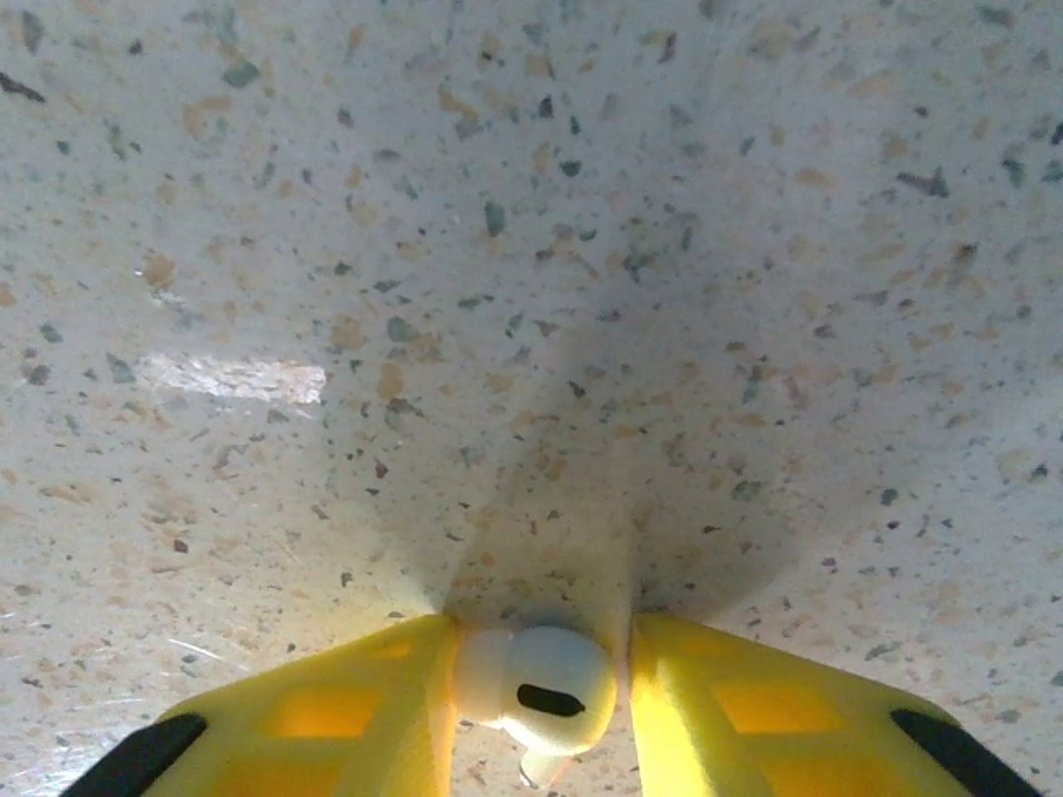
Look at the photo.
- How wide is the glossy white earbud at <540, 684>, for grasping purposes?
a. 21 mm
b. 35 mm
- a
